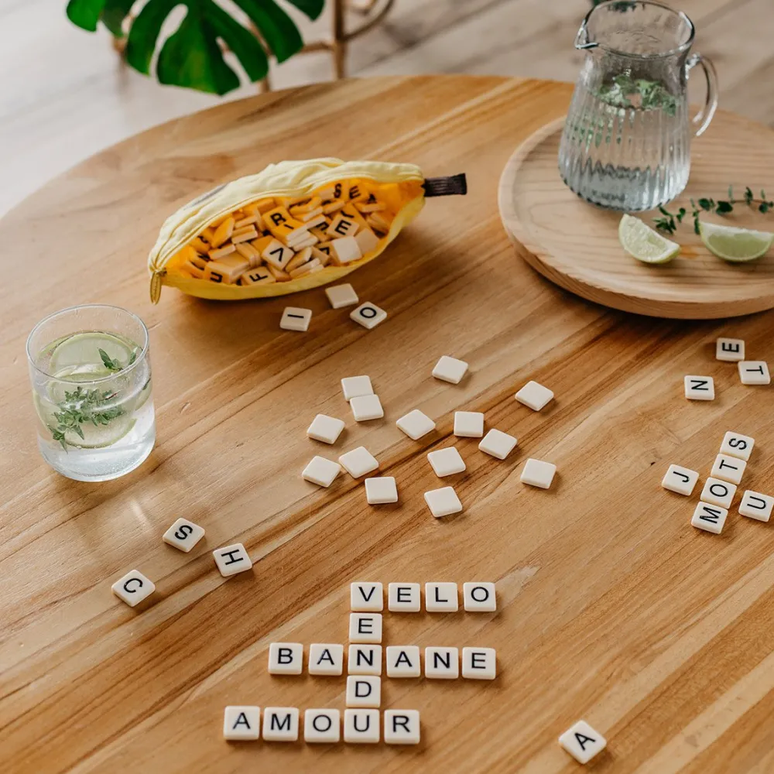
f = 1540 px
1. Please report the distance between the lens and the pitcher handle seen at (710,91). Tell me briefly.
Looks like 41.3 in.
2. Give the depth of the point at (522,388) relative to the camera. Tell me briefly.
Its depth is about 37.5 in.
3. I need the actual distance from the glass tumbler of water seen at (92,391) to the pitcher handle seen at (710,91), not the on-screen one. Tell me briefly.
~18.6 in
